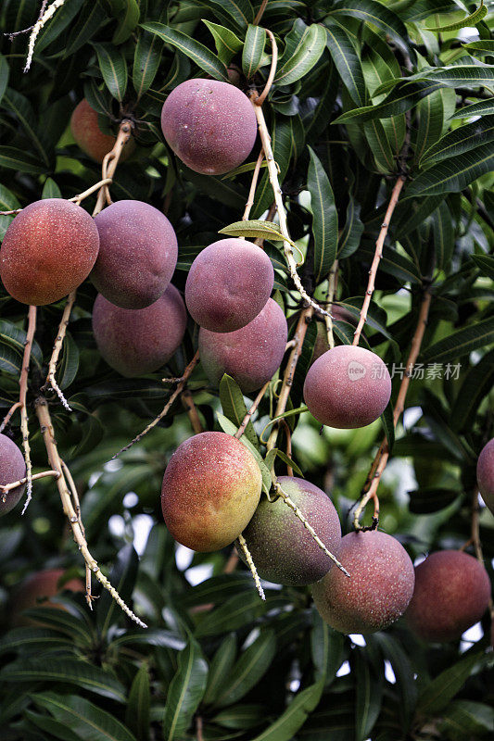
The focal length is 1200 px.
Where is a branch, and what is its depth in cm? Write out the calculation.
Location: (396, 416)
Edges: (359, 529), (429, 290)
Span in the image = √((429 − 359)² + (529 − 290)²) = 249 px
True span ≈ 23.1 cm
Distance from the camera = focal length × true span ÷ span in the image = 1200 × 23.1 ÷ 249 = 111.3 cm
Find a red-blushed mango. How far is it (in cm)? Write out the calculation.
Location: (209, 491)
Edges: (196, 549), (223, 433)
Span in the image = √((223 − 196)² + (549 − 433)²) = 119 px
True span ≈ 9.4 cm
Distance from the camera = focal length × true span ÷ span in the image = 1200 × 9.4 ÷ 119 = 94.8 cm
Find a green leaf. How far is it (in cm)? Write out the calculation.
Location: (322, 217)
Edges: (310, 147), (326, 276)
Span in the image = √((326 − 310)² + (276 − 147)²) = 130 px
True span ≈ 12.0 cm
Distance from the camera = focal length × true span ÷ span in the image = 1200 × 12.0 ÷ 130 = 110.8 cm
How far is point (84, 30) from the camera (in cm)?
113.0
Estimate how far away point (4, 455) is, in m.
0.95
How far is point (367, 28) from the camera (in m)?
1.14
